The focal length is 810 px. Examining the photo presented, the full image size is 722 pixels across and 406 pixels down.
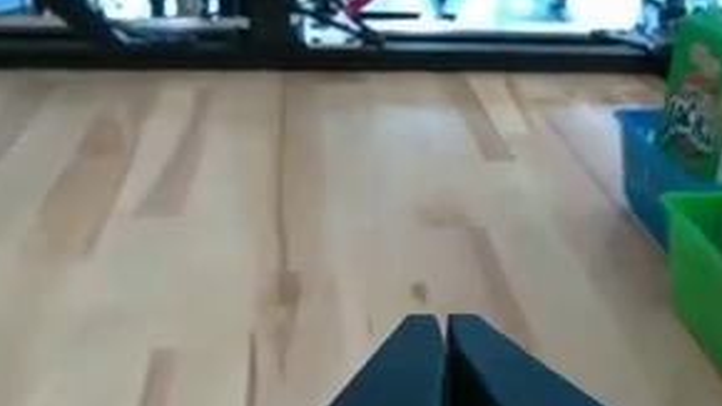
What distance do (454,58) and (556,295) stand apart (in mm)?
382

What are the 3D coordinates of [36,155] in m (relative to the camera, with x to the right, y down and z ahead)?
(-0.220, -0.032, 0.556)

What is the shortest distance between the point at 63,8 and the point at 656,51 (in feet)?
1.756

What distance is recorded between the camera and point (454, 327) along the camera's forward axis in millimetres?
101

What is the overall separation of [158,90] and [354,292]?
13.60 inches

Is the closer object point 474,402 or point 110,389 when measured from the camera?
point 474,402

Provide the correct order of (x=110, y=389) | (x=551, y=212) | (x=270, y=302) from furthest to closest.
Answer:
1. (x=551, y=212)
2. (x=270, y=302)
3. (x=110, y=389)

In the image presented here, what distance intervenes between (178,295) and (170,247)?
1.98 inches

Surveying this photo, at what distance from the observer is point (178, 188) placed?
0.515 metres

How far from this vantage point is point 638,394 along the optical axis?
0.346 m

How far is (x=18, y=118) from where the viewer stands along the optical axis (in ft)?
2.029

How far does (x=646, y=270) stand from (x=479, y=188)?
12.6 cm

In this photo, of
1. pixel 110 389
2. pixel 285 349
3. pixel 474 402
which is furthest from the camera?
pixel 285 349

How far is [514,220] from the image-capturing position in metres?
0.488

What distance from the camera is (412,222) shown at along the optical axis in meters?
0.481

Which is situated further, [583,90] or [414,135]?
[583,90]

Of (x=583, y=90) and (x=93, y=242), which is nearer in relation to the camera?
(x=93, y=242)

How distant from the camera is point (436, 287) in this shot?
1.374ft

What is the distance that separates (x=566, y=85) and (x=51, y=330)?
50.8 centimetres

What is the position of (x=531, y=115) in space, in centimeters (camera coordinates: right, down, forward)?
(13.7, -7.0, 65.1)

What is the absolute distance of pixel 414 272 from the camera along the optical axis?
0.431m

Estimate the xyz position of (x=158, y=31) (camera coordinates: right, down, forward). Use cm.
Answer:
(-19.0, -16.1, 76.8)

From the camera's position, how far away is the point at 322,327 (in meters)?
0.384
